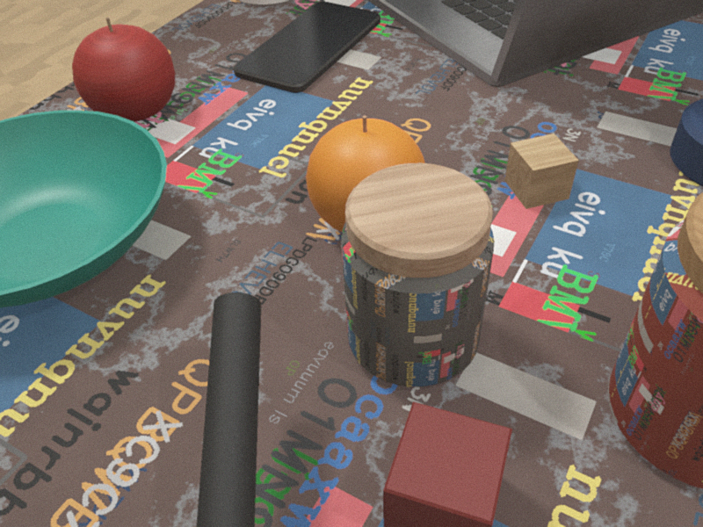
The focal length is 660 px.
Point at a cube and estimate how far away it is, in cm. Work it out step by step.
Pixel: (540, 170)
Endpoints: (505, 178), (577, 163)
Apparent span = sqrt((577 - 505)**2 + (178 - 163)**2) = 74 px
True span ~ 5.0 cm
Distance from the camera = focal length * true span / apparent span = 660 * 5.0 / 74 = 44.6 cm
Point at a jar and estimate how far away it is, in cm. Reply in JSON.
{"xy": [416, 272], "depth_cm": 28.2}
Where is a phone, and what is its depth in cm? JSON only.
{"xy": [307, 46], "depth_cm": 59.3}
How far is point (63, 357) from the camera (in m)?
0.368
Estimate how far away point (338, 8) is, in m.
0.646
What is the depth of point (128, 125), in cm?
44.9
